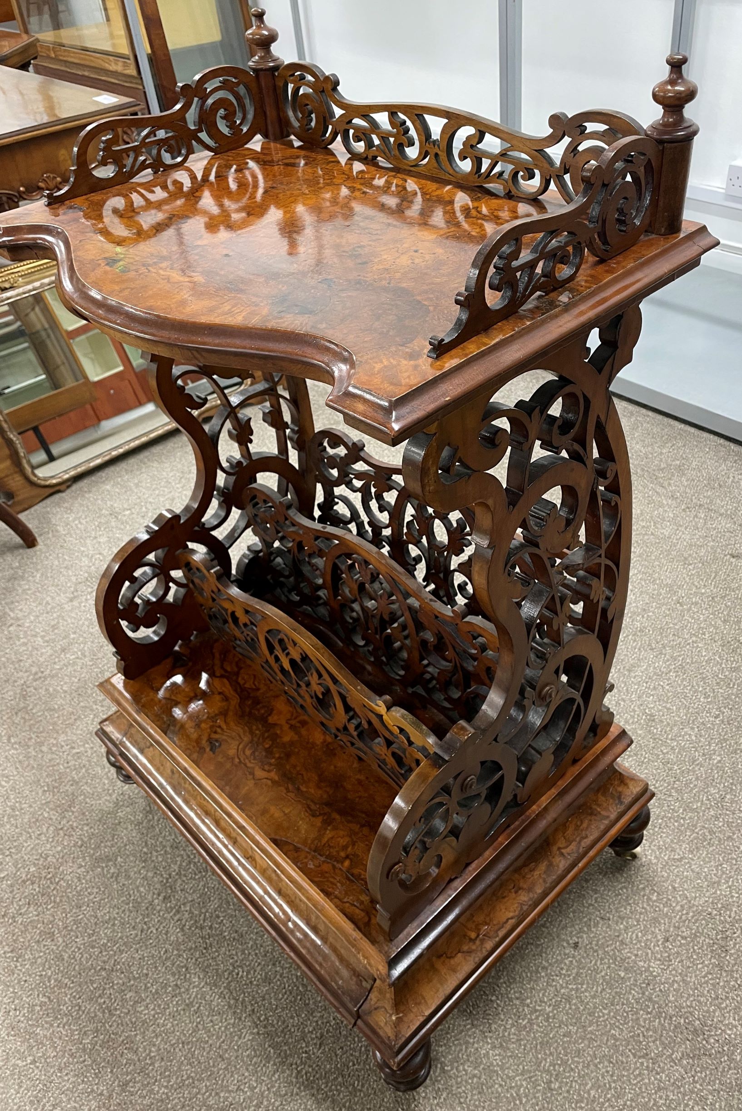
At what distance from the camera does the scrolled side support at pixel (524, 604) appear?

approx. 1260 millimeters

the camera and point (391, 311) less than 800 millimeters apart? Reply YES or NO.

NO

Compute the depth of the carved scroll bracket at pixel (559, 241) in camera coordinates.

approx. 1021 millimeters

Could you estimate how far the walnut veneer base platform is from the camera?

approx. 1421 millimeters

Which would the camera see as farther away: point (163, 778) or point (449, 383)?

point (163, 778)

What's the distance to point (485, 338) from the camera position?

approx. 1008 millimeters

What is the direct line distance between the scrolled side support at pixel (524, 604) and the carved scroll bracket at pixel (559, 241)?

approx. 381 millimeters

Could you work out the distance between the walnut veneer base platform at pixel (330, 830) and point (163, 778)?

approx. 239 millimeters

